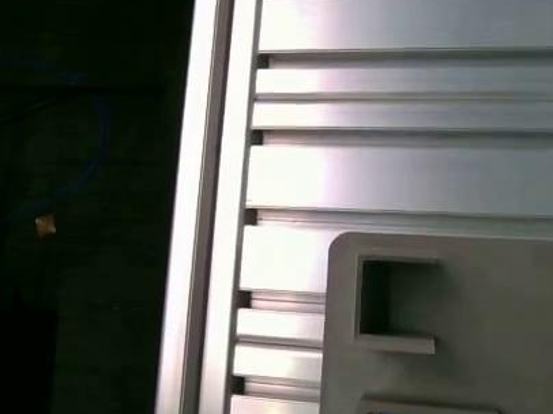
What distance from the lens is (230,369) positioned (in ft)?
0.844

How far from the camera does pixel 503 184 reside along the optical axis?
242mm

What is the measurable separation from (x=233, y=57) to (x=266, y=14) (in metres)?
0.027

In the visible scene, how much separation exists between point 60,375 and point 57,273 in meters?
0.203

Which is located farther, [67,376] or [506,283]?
[67,376]

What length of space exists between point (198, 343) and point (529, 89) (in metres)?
0.197

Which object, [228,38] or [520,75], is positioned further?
[228,38]

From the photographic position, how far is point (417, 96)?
252mm

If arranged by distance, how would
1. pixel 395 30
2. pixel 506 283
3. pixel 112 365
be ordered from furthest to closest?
1. pixel 112 365
2. pixel 395 30
3. pixel 506 283

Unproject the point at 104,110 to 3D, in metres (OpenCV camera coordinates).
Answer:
(-0.351, -0.197, 1.133)

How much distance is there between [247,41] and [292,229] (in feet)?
0.313

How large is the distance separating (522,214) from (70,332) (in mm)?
1041

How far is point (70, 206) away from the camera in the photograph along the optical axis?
112.6cm

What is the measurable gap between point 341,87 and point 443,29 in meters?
0.056

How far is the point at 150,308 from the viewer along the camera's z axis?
1081 millimetres

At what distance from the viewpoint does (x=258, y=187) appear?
26.2 cm

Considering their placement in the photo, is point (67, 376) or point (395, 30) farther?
point (67, 376)

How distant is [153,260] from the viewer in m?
1.089

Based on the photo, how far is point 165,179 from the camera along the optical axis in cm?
110.2

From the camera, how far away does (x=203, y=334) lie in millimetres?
263

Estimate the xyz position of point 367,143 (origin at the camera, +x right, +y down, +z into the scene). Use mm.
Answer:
(44, -30, 256)

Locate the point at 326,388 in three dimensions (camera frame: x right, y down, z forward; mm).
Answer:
(22, 80, 237)

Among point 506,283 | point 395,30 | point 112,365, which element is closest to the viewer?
point 506,283
